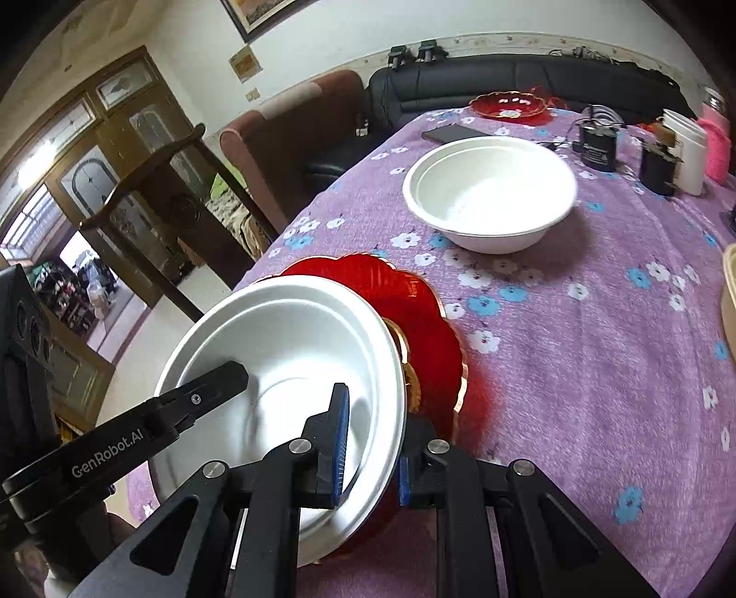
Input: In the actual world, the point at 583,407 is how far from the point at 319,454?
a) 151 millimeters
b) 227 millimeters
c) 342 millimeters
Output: a
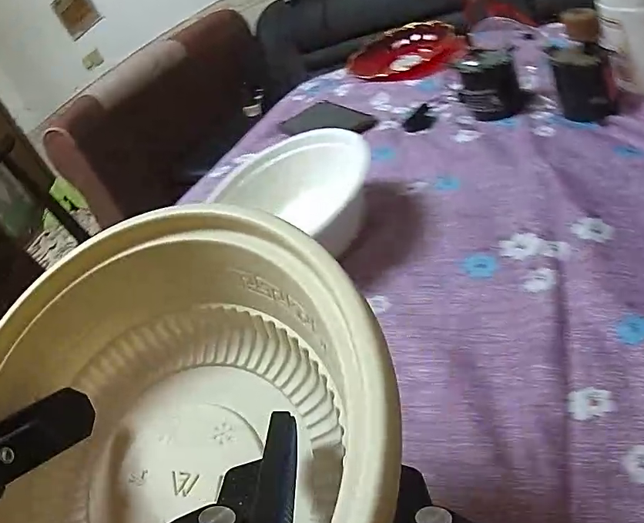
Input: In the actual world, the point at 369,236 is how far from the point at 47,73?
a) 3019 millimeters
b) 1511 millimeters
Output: a
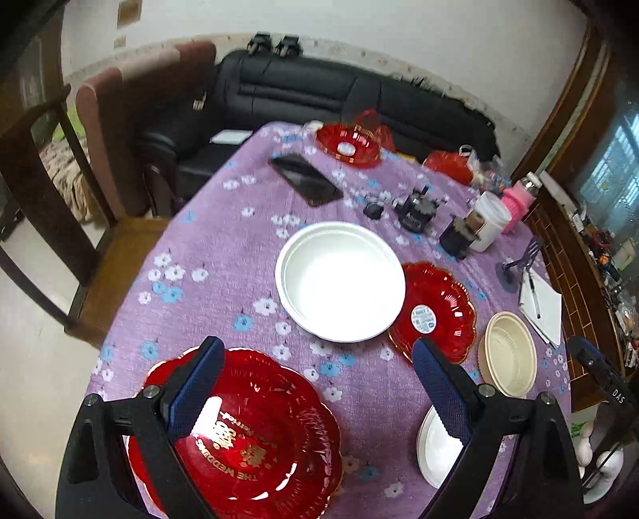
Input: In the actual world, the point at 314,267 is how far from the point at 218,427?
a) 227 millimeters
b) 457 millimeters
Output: a
